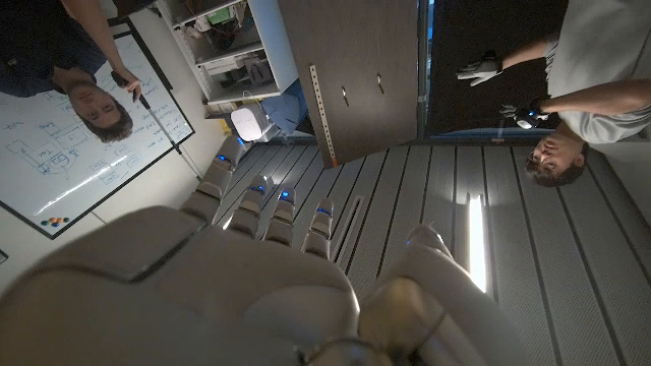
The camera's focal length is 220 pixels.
1. I need to know if the spot at (172, 113) is closer than 1 meter to the camera.
no
2. what depth is the spot at (189, 79) at
(Unit: meters) Digits only.
2.1
3. How far from the camera would you say the spot at (309, 165) is? (Unit: meters) Digits only.
2.3
4. Out of the spot at (480, 185) and the spot at (206, 76), which one is the farther away?
spot at (206, 76)
5. Based on this photo, what's the distance between the spot at (206, 76) and the spot at (480, 185)? (Unit: meters) Digits only.
2.5
6. How far off is the spot at (514, 301) from whoever took this picture? (Unit: meters) Digits only.
1.1
7. Work out how far the spot at (553, 305) is from the camera's viewpoint. (Unit: meters) Digits only.
1.1
